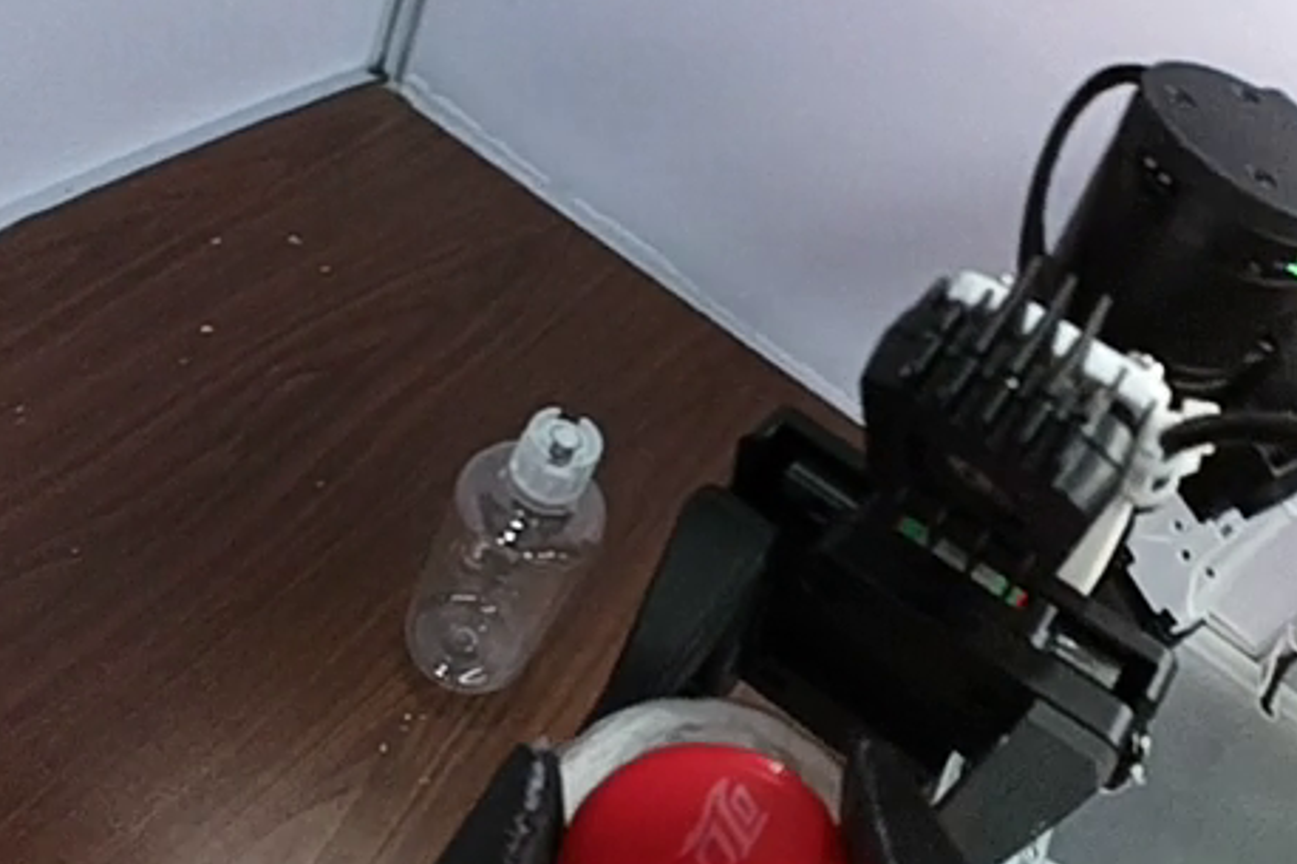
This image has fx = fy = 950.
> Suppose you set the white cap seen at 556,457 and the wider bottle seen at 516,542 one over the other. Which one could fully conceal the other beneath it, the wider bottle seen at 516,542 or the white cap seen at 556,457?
the wider bottle
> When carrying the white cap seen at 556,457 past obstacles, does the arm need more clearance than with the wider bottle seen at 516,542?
no
